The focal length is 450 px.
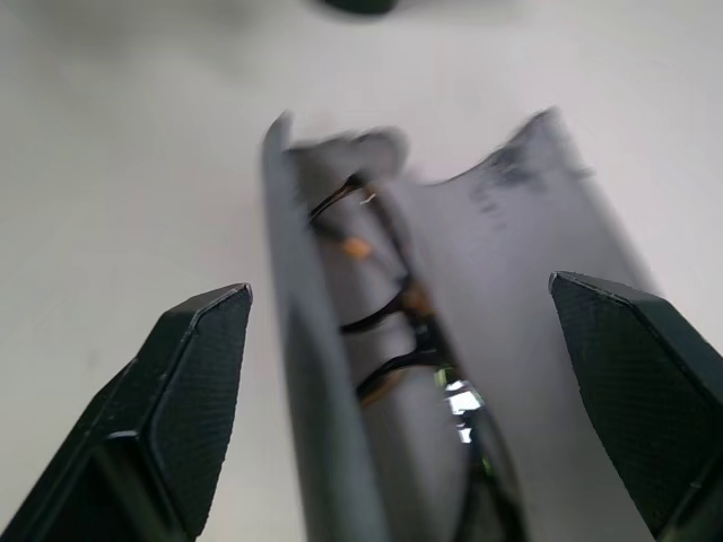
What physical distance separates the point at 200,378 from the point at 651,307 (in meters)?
0.073

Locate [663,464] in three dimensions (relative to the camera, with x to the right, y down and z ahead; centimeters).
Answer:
(4.5, 2.9, 6.6)

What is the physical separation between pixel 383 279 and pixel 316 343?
0.188ft

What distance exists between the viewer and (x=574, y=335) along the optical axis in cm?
9.2

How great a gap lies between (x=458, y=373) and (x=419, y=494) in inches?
1.61

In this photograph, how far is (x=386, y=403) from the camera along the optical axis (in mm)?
144

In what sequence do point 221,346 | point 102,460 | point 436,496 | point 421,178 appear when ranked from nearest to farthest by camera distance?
point 102,460, point 221,346, point 436,496, point 421,178

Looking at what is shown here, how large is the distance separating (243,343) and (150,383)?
0.033 m

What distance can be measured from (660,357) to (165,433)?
7.1 centimetres

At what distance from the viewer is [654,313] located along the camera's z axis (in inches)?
2.78

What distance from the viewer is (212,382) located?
0.075 metres

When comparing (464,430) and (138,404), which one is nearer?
(138,404)

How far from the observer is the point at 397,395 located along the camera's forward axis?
146mm

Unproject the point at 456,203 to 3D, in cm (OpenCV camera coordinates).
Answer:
(4.1, -2.8, 19.0)

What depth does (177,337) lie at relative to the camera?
0.068m

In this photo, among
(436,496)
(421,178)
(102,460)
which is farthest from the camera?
(421,178)

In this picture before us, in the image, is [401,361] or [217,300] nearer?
[217,300]

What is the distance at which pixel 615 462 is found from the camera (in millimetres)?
78

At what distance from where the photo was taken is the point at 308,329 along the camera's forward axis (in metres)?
0.118

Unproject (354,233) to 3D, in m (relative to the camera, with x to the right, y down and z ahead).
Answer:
(-0.002, -0.014, 0.167)

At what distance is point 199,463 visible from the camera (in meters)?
0.069

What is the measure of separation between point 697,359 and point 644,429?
15 mm

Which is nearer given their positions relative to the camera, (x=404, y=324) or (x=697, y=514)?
(x=697, y=514)
